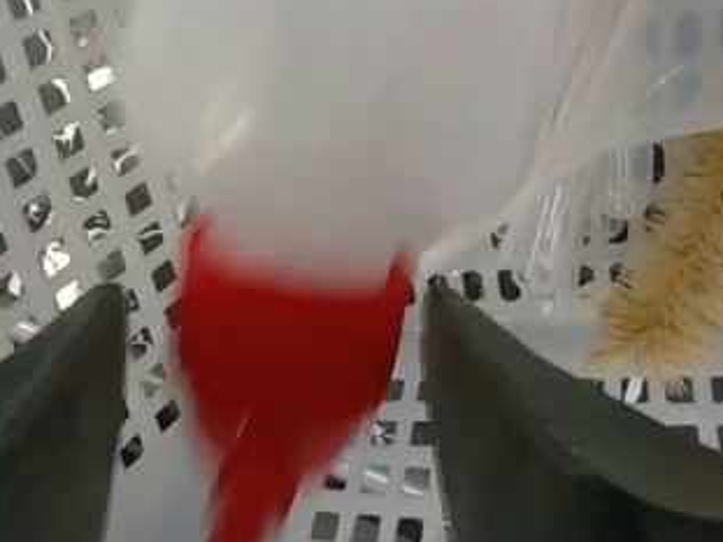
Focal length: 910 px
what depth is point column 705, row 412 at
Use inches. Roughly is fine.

9 in from the camera.

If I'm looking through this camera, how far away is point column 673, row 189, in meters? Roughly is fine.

I'd say 0.21 m.

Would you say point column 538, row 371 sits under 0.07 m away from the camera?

nope

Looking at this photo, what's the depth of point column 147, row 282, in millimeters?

215 mm.

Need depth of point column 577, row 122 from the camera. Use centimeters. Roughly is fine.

Its depth is about 21 cm.

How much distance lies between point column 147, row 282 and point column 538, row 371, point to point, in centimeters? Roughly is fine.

It's about 13 cm.

